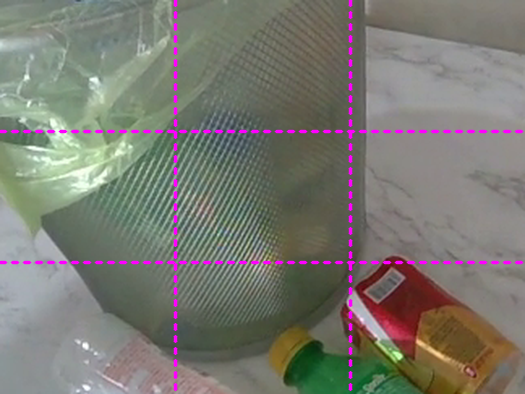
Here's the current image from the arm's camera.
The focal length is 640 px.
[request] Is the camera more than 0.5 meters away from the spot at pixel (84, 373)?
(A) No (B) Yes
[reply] (A)
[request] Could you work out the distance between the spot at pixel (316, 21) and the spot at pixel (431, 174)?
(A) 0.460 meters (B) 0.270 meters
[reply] (B)
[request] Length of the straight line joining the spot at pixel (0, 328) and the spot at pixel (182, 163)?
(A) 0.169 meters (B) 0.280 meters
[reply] (B)
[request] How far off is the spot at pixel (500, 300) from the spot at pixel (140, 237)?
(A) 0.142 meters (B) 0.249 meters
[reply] (B)
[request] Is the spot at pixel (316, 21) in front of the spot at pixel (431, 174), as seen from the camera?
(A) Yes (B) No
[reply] (A)
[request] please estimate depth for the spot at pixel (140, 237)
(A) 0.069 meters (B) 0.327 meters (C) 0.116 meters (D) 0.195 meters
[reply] (B)
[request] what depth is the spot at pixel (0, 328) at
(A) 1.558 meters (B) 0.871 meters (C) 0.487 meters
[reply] (C)
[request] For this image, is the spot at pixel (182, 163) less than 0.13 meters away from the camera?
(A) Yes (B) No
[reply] (B)
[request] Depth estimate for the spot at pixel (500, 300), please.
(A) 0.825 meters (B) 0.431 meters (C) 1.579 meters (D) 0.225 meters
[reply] (B)
